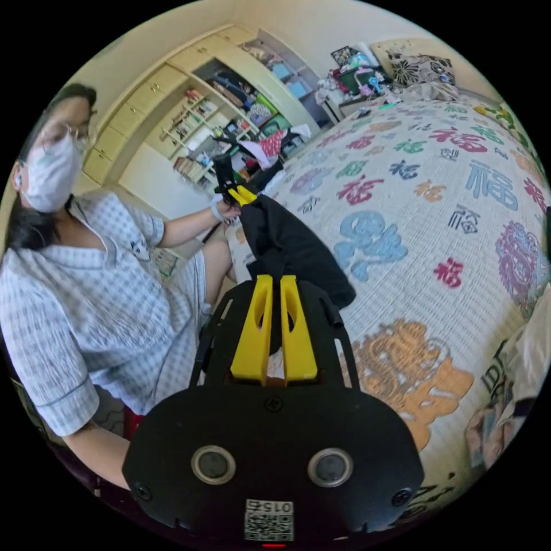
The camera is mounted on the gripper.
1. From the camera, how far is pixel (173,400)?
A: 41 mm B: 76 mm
A
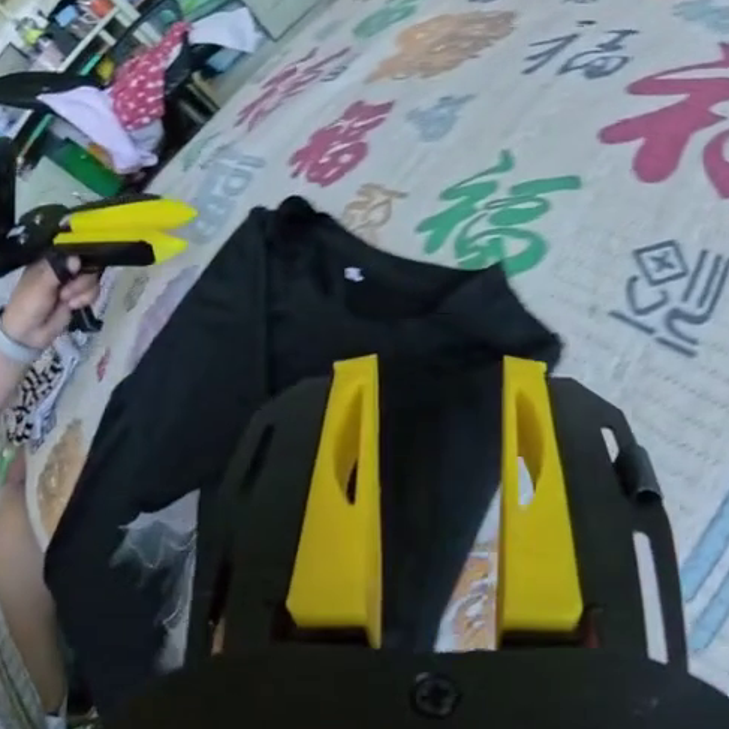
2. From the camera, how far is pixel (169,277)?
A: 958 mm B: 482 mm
B
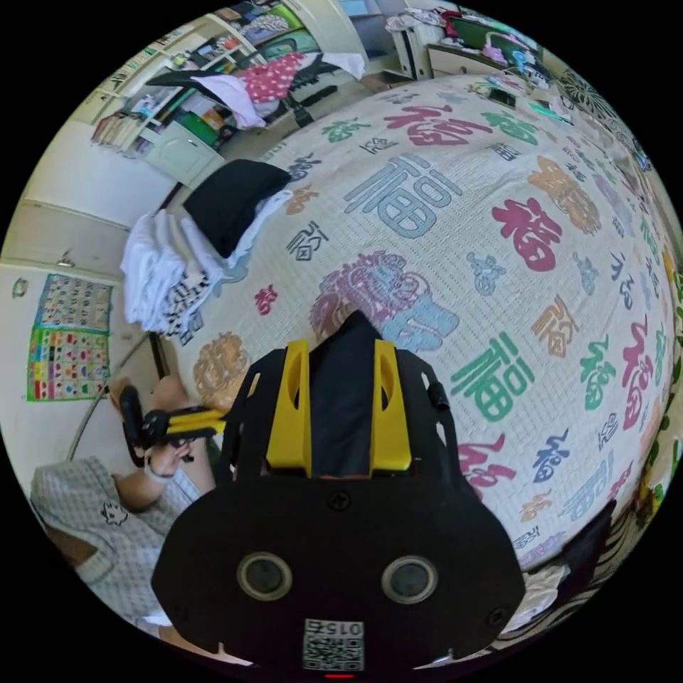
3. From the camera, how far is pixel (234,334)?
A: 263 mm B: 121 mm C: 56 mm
A
